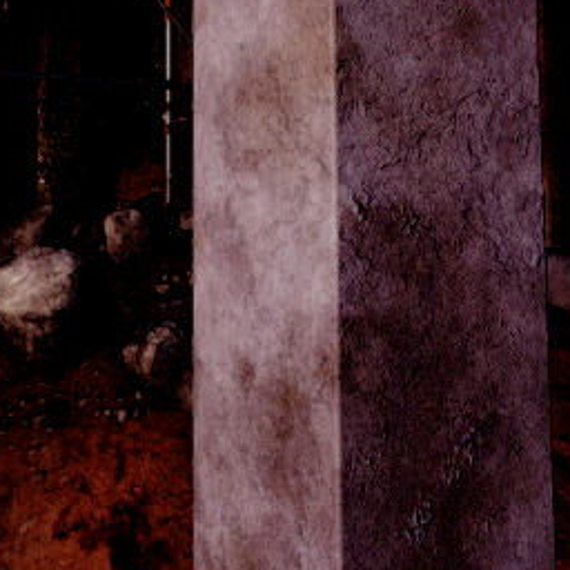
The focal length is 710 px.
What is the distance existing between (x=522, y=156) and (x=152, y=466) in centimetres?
262

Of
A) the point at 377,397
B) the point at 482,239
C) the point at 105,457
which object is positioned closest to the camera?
the point at 377,397

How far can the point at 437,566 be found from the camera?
64.9 inches

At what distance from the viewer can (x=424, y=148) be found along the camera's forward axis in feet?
4.99

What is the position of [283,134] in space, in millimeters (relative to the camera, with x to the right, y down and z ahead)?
(-2, -330, 1523)

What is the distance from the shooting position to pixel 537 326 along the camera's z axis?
1.76m

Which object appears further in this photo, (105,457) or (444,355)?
(105,457)

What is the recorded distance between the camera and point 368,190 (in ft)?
4.75

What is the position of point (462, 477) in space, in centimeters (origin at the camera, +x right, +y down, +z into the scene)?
(35, 37, 167)

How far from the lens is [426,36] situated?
58.7 inches

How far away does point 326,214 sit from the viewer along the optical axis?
1.43 m

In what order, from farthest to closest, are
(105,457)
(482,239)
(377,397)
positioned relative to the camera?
(105,457) > (482,239) > (377,397)

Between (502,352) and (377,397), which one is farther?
(502,352)

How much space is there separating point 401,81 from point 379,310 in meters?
0.47

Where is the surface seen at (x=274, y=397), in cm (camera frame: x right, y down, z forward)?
(-3, 23, 164)

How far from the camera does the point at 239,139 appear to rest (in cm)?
168

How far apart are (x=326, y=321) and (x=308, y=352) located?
0.09 m

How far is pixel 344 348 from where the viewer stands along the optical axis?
1455 millimetres

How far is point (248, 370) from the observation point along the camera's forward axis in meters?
1.73

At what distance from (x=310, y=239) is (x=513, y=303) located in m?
0.52

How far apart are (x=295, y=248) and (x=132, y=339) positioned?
3323 millimetres

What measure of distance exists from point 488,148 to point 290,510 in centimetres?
88

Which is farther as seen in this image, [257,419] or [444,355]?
[257,419]
